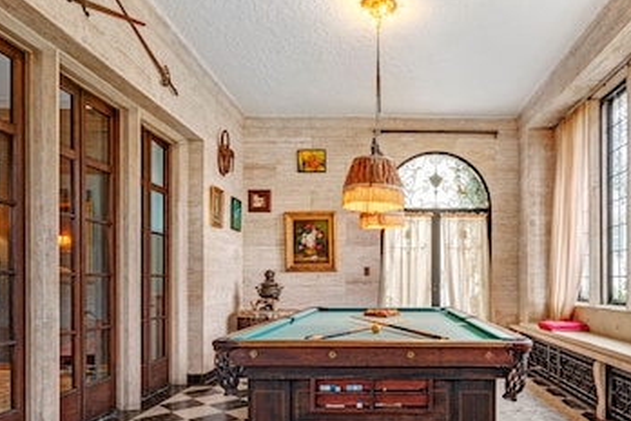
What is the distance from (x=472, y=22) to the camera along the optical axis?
4.09 meters

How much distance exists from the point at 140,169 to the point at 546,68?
434 centimetres

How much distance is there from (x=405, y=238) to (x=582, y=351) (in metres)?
3.13

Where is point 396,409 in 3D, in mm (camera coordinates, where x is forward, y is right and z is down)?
(2375, 451, 1090)

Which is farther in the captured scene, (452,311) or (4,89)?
(452,311)

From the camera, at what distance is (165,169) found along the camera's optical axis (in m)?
5.48

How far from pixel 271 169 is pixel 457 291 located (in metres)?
3.18

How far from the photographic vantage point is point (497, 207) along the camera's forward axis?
629 cm

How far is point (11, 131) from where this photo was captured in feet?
11.2

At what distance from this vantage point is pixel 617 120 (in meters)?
4.72

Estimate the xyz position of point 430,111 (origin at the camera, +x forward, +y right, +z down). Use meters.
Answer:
(6.36, 1.64, -1.33)

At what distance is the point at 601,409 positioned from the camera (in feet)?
11.0

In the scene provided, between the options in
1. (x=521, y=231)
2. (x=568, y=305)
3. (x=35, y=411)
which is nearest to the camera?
(x=35, y=411)

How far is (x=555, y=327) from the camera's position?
469 centimetres

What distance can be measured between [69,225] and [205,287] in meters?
1.80

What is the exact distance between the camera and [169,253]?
17.5ft

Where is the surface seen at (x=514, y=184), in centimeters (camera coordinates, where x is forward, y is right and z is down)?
(631, 287, -37)

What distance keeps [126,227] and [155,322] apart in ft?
3.92

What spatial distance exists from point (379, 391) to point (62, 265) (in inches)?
105

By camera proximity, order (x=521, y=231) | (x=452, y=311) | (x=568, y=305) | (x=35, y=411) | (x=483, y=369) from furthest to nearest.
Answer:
(x=521, y=231) > (x=568, y=305) > (x=452, y=311) > (x=35, y=411) > (x=483, y=369)

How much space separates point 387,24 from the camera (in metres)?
4.23

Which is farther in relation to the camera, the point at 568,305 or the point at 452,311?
the point at 568,305

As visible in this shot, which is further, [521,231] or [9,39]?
[521,231]
